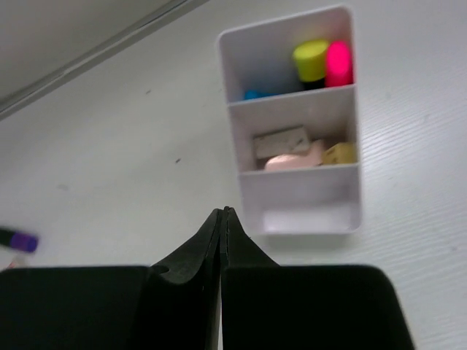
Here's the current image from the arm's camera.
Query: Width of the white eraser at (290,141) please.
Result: 2.1 centimetres
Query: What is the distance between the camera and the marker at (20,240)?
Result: 39.0 centimetres
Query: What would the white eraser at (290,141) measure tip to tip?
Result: 5.3 centimetres
